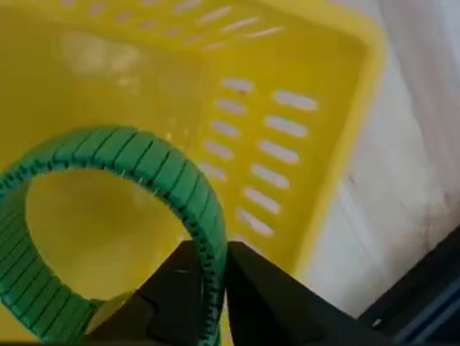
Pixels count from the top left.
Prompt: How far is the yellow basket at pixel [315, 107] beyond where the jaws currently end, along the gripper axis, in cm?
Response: 0.8 centimeters

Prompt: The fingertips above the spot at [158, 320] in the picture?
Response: Yes

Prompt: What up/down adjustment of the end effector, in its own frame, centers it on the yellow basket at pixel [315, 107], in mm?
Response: Up: 38 millimeters

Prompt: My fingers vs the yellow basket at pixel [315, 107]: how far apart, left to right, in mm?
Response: Right: 24 millimeters

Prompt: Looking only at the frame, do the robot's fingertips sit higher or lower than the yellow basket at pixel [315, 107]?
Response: Lower

